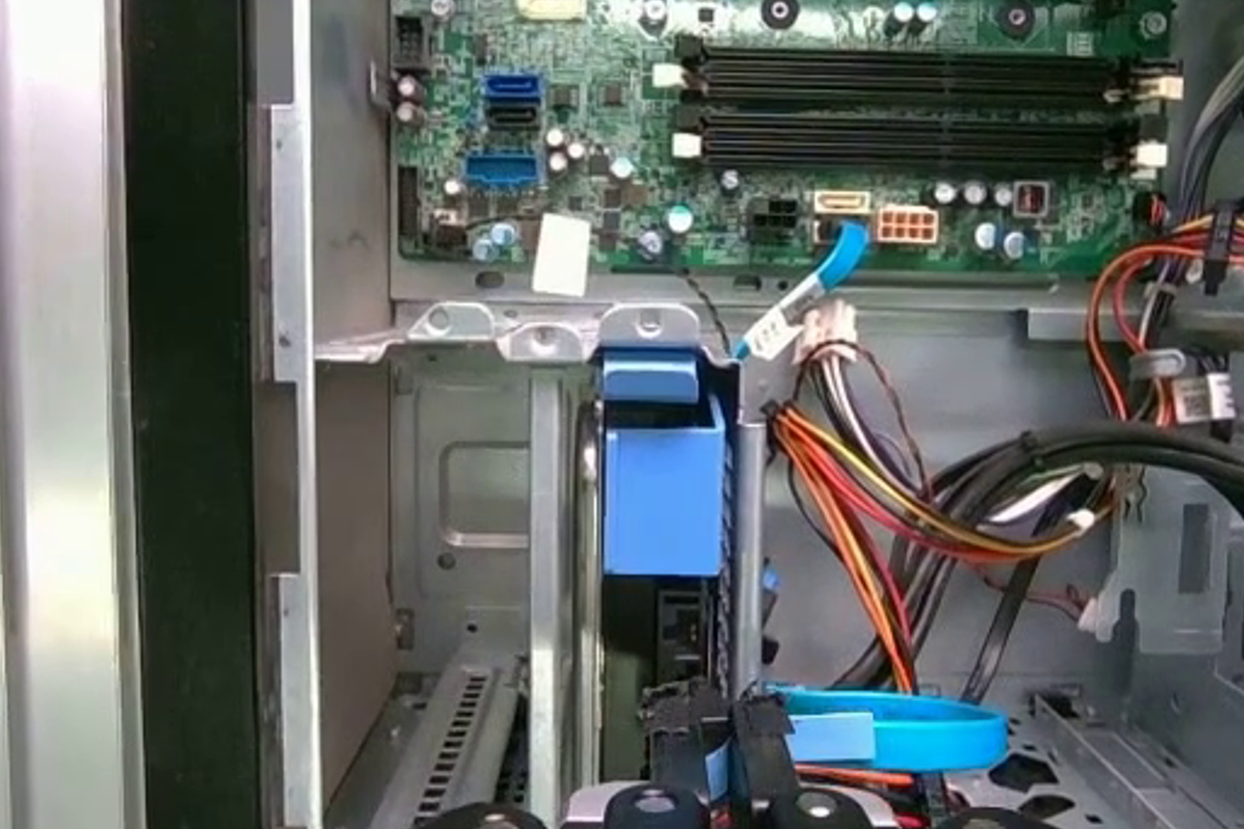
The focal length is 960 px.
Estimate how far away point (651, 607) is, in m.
0.176
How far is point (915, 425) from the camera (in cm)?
32.4
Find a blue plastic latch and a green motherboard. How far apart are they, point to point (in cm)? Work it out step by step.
Blue plastic latch: at (636, 374), depth ≈ 16.3 cm
Green motherboard: at (714, 23), depth ≈ 30.1 cm
Offset across the image ≈ 11.3 cm
Depth offset = 30.1 - 16.3 = 13.8 cm
Total distance = √(offset across the image² + depth offset²) = √(11.3² + 13.8²) = 17.8 cm
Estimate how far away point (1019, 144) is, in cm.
30.1
